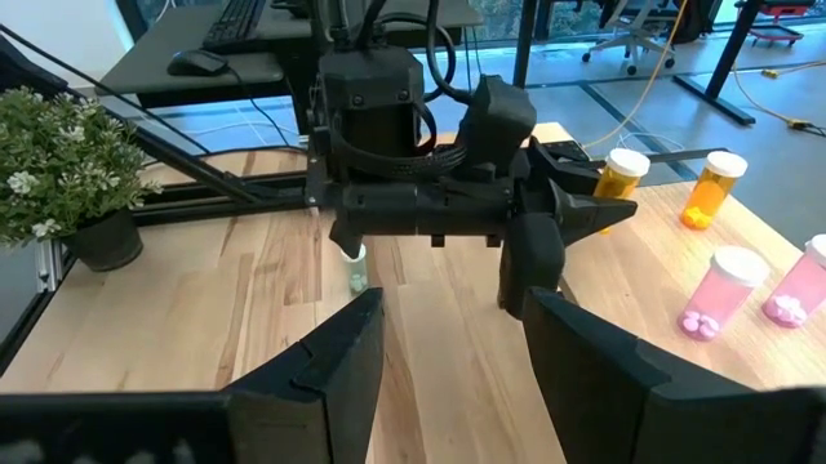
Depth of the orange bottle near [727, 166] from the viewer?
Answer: Roughly 31.7 cm.
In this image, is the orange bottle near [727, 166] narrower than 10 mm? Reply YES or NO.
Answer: NO
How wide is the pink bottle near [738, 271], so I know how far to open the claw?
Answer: It's about 2.5 cm across.
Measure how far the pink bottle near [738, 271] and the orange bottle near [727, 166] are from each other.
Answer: About 12.0 cm apart.
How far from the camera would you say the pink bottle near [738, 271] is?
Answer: Roughly 23.7 cm.
